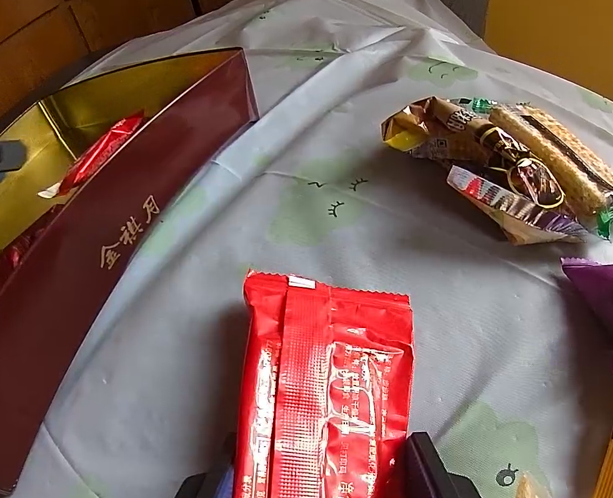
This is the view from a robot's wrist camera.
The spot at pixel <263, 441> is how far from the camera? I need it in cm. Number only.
9.4
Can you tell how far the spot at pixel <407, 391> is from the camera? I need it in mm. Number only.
110
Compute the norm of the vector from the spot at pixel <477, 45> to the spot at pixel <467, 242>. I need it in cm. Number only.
63.4
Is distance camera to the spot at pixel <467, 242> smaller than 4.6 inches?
No
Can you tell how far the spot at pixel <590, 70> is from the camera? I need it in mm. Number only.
578
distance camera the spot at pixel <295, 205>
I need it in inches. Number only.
7.3
